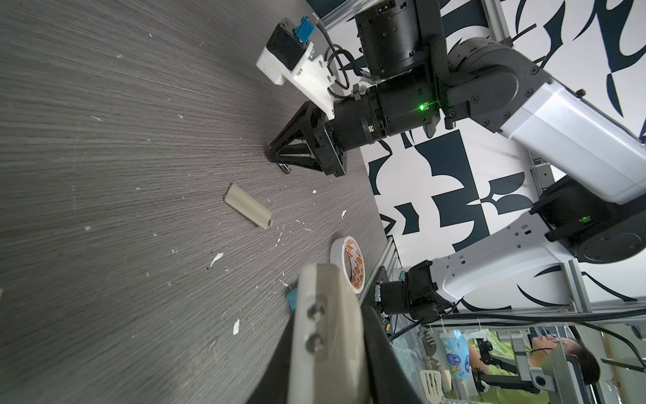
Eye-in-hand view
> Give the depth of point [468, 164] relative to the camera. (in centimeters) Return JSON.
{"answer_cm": 67.3}
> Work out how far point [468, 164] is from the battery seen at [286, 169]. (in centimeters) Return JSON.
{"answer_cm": 59.1}
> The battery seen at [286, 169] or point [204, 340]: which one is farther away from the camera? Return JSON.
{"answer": "battery seen at [286, 169]"}
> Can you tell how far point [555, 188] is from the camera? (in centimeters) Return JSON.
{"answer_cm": 33.3}
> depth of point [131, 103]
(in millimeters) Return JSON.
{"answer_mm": 174}
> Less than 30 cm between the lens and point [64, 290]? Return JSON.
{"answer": true}
